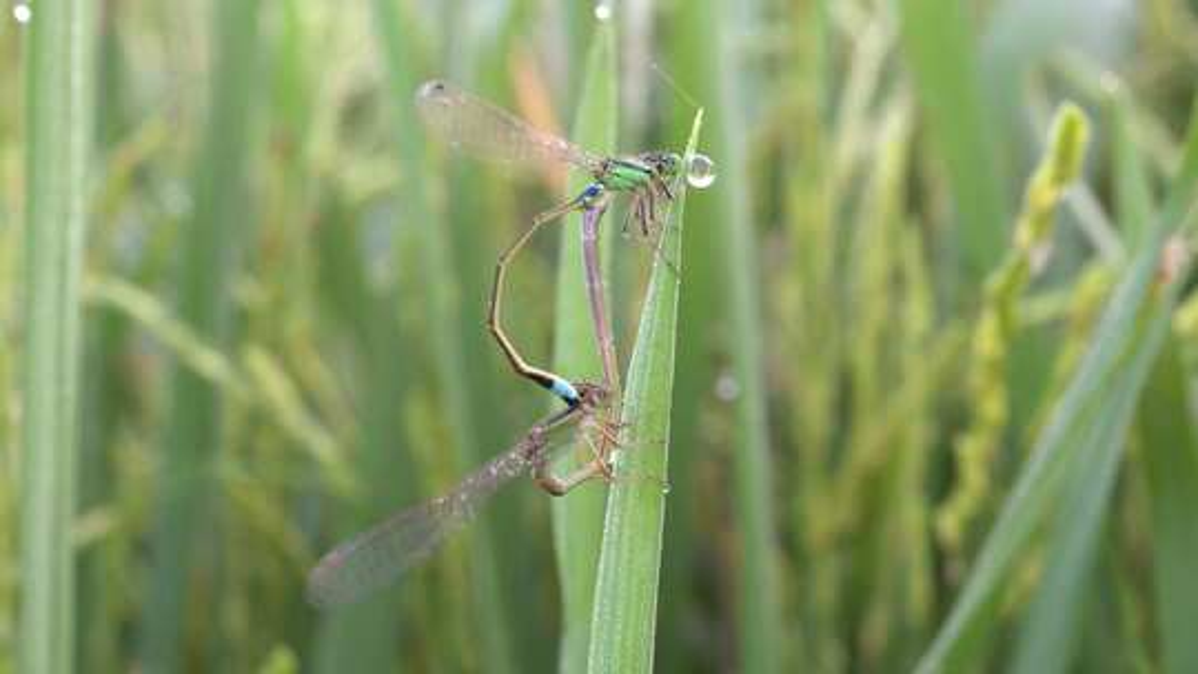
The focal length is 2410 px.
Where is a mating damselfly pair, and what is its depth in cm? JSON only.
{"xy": [580, 395], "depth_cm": 14.1}
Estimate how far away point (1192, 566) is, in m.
0.162
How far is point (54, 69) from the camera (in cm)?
13.5
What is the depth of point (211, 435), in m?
0.197
